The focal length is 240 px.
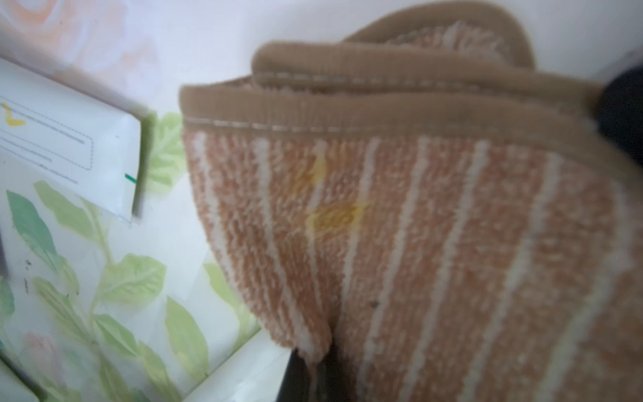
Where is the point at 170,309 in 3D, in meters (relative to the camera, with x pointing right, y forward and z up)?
(-0.082, 0.129, -0.055)

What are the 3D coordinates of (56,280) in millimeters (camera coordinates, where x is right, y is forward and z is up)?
(-170, 149, -48)

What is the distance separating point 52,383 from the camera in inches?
7.18

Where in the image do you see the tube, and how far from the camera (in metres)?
(233, 383), 0.123 metres

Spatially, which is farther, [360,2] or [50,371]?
[50,371]

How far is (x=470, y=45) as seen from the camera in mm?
67

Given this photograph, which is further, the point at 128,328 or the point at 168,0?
the point at 128,328

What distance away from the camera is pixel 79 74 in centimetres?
10.9

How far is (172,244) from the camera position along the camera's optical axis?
0.12m

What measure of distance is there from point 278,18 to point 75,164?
11.1 cm

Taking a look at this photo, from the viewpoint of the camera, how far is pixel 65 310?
0.505 feet

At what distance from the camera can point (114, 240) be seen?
12.8 cm

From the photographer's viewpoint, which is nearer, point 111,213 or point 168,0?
point 168,0

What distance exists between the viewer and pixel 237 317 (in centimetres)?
11.9

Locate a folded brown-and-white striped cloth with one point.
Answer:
[422, 225]

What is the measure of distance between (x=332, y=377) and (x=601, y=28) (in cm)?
11.1

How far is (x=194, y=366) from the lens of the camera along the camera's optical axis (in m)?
0.14

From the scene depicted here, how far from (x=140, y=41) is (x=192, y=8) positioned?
1.11 inches

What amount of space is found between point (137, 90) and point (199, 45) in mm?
37
